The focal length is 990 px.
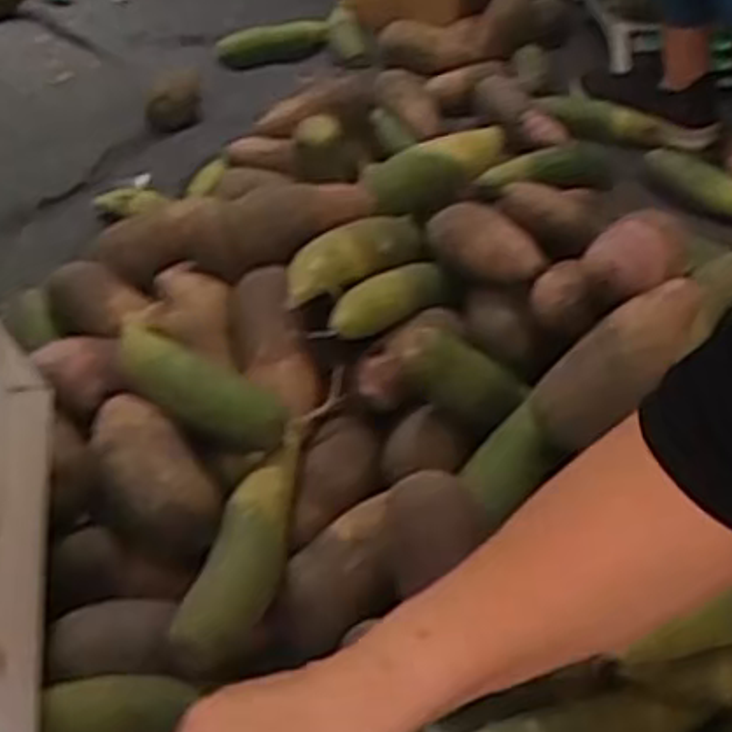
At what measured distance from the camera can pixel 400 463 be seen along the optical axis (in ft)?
2.852

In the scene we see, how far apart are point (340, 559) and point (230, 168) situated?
0.610 metres

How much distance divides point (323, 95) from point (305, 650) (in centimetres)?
76.1

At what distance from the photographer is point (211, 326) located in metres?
0.941

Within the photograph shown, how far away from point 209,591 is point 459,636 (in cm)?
35.0

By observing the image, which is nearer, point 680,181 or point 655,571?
point 655,571

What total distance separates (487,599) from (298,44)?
1.356 m

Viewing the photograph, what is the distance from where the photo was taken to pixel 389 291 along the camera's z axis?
0.917 meters

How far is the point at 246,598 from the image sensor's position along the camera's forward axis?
0.716m

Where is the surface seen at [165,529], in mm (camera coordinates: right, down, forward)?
(-152, 124, 766)

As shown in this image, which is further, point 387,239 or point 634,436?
point 387,239

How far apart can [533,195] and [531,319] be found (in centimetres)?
28.9

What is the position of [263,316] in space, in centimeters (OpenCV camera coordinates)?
(-9.3, -4.6, 90.5)

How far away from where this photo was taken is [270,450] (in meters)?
0.837

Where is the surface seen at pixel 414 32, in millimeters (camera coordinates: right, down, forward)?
(77, -535, 1557)

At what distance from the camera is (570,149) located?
1.322 metres

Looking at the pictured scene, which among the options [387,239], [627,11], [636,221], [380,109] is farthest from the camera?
[627,11]

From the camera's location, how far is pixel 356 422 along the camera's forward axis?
0.896 m

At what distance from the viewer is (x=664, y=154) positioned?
1.348m

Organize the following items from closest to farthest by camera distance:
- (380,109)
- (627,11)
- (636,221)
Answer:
(636,221) < (380,109) < (627,11)

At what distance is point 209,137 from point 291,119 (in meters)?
0.188

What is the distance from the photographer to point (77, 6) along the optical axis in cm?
178.0
